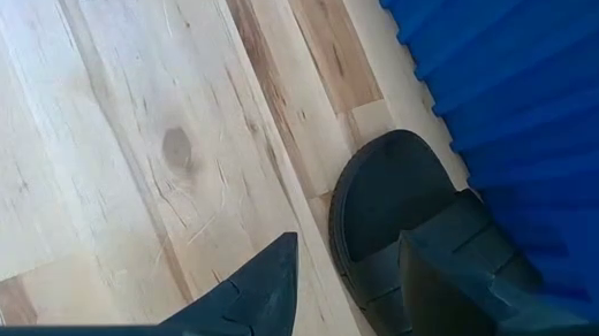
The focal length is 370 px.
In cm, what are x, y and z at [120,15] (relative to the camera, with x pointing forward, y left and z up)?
(25.3, 11.8, 10.0)

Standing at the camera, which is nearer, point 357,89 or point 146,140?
point 146,140

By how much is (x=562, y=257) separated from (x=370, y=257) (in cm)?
13.1

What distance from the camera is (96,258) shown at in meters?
0.219

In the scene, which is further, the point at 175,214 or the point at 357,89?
the point at 357,89

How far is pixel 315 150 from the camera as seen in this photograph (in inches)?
10.69

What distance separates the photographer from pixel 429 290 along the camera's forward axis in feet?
0.262

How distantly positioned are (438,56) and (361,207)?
12.7 cm

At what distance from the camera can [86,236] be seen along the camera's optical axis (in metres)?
0.220

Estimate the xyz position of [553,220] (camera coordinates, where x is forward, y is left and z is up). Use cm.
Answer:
(23.1, -16.4, -3.4)

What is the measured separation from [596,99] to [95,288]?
287 mm

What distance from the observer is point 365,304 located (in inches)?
9.20

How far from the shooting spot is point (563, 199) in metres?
0.218

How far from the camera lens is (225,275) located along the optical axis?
0.237 m

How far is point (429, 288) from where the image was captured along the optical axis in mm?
80

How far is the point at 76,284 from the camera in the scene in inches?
8.41

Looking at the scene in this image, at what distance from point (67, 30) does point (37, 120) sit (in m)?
0.061

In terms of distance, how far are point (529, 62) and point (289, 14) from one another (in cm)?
17.0

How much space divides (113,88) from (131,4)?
0.061 m

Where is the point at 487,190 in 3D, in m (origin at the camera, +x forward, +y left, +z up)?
(0.278, -0.144, -0.017)
